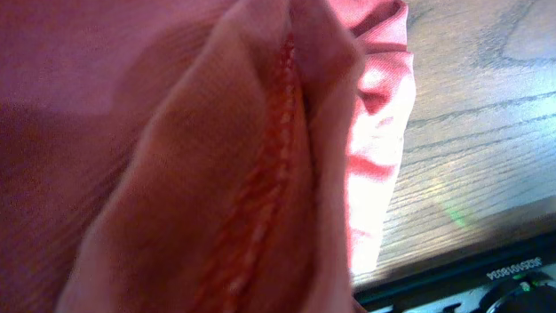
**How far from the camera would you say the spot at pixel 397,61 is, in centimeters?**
That's 14.1 centimeters.

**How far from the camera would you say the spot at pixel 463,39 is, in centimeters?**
That's 15.7 centimeters.

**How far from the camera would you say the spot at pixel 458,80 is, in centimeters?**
That's 16.8 centimeters.

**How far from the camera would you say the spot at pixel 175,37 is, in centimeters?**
That's 12.8 centimeters.

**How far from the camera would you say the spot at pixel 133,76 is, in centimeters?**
That's 13.1 centimeters.

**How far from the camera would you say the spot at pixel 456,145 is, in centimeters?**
That's 18.9 centimeters.

